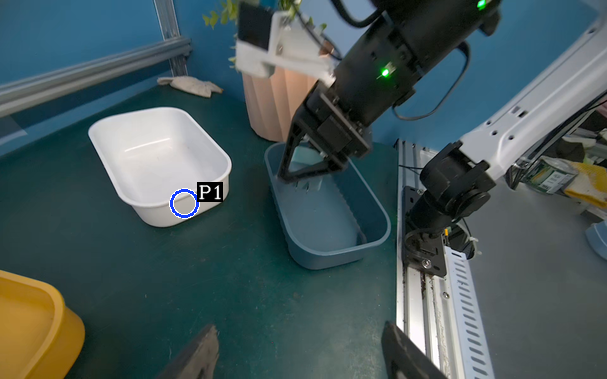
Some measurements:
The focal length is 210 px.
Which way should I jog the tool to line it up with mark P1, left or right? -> left
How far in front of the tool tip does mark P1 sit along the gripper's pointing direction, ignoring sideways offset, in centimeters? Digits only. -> 20.9
